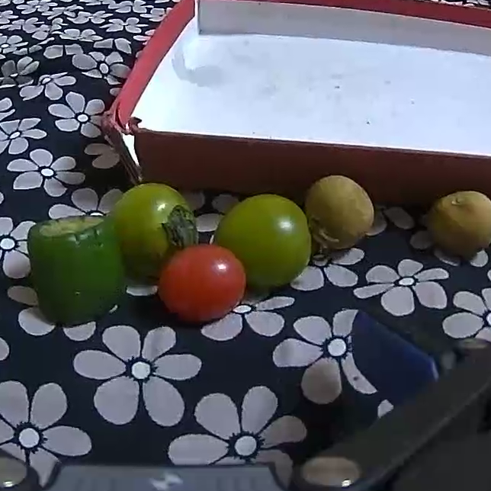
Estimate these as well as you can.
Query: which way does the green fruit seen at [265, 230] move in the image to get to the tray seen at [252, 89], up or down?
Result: up
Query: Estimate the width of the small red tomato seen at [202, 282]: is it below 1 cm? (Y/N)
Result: N
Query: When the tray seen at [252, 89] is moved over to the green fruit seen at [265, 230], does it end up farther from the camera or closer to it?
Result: closer
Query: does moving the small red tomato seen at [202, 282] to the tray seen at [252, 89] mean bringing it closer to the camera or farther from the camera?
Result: farther
